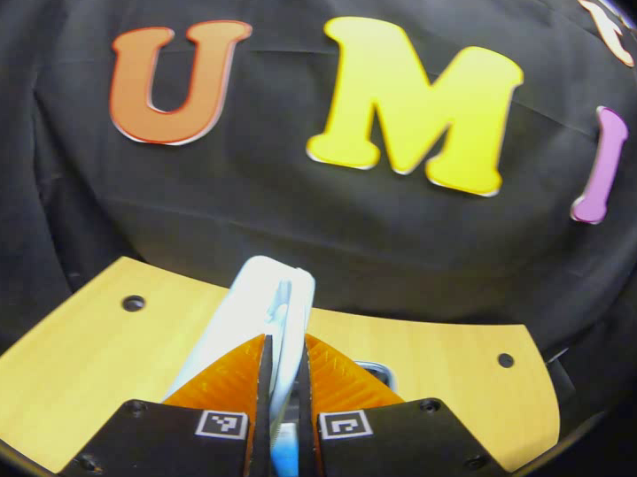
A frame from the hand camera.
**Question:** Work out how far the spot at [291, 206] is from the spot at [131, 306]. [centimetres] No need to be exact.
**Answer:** Looks like 41 centimetres.

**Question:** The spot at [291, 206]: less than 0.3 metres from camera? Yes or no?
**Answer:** no

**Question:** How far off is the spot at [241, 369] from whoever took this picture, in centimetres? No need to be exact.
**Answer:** I'd say 11 centimetres.

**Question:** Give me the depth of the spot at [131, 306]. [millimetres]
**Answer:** It's roughly 479 millimetres from the lens.

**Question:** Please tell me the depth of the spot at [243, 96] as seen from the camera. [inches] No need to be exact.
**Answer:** 16 inches.

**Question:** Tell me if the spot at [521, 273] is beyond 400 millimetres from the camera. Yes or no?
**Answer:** yes

